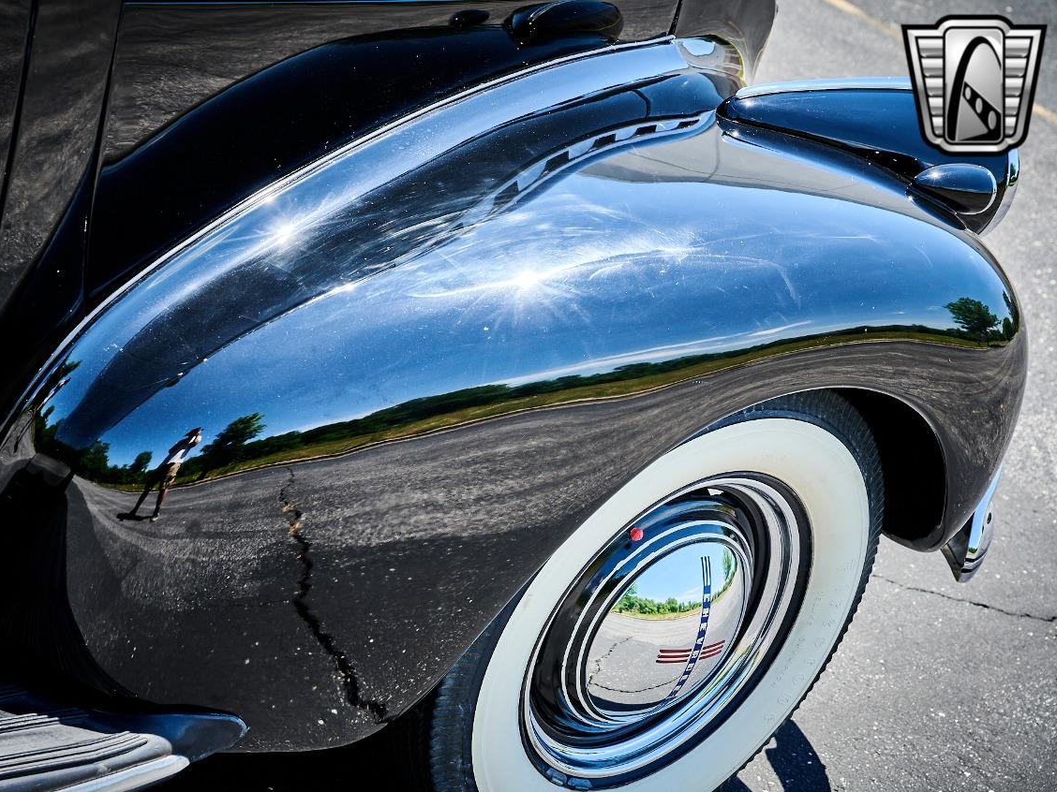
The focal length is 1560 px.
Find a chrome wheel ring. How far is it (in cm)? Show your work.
Position in the image: (664, 632)
Edge pixels: (544, 773), (786, 488)
Apparent span = sqrt((786 - 544)**2 + (773 - 488)**2) = 374 px
Actual span ~ 41.0 cm
Distance from the camera = focal length * actual span / apparent span = 1560 * 41.0 / 374 = 171.0 cm
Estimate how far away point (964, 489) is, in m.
1.78
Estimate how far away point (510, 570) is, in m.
1.47
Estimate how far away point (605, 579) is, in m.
1.62
